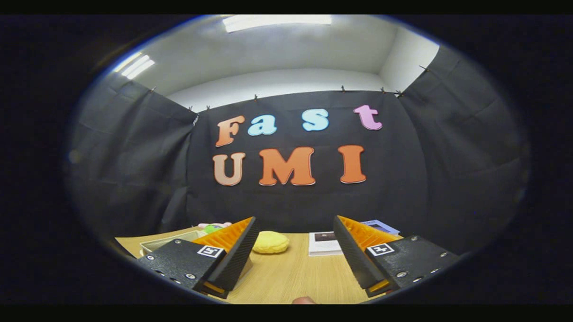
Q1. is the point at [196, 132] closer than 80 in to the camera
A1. Yes.

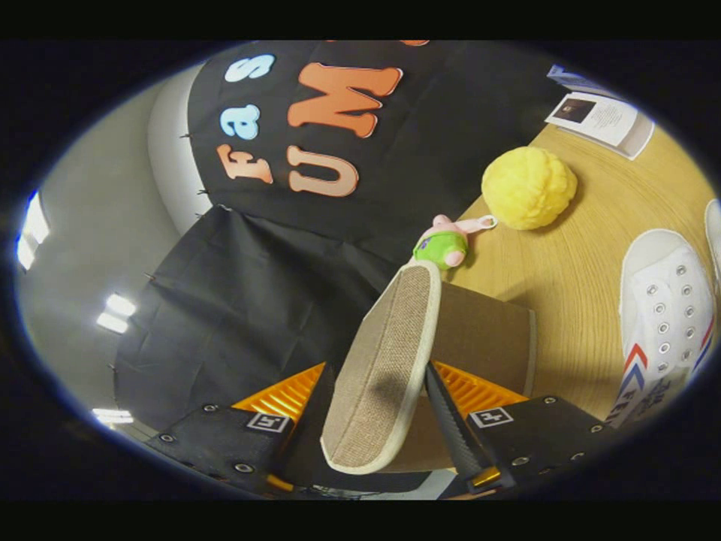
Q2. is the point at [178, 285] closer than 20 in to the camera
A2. No.

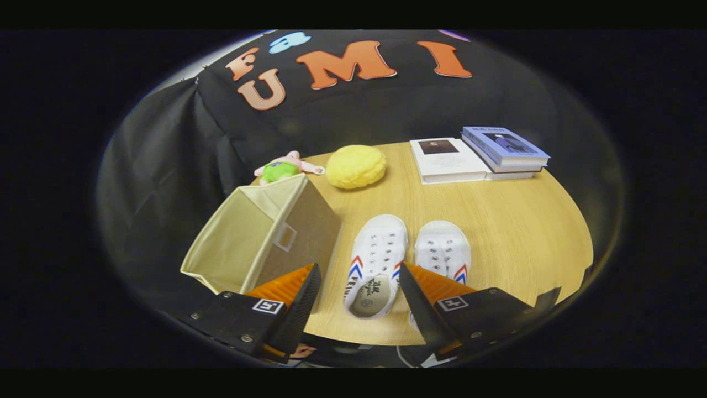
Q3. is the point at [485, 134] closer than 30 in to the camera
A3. Yes.

